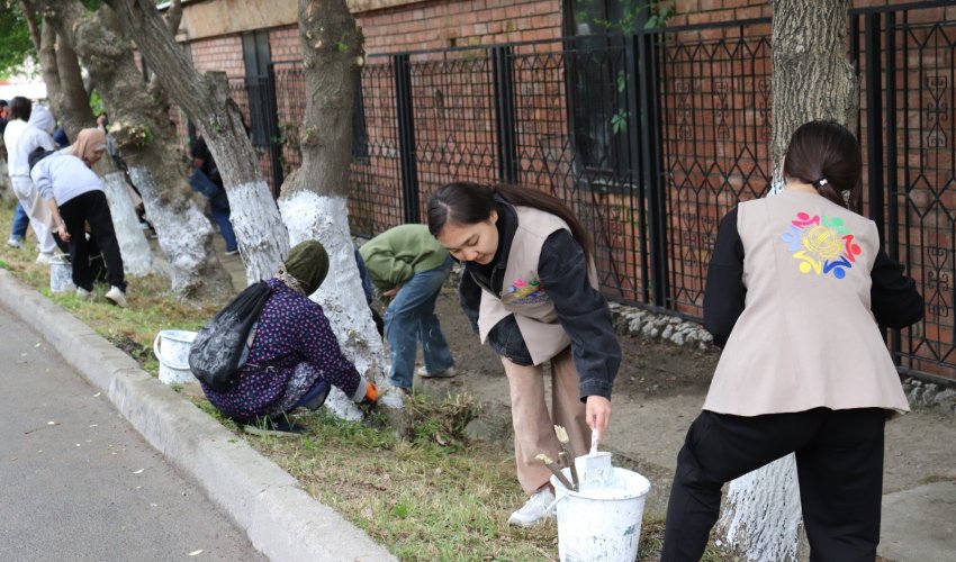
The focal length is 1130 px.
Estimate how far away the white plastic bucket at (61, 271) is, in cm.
978.9
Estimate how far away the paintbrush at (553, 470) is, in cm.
351.8
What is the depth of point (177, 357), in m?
6.33
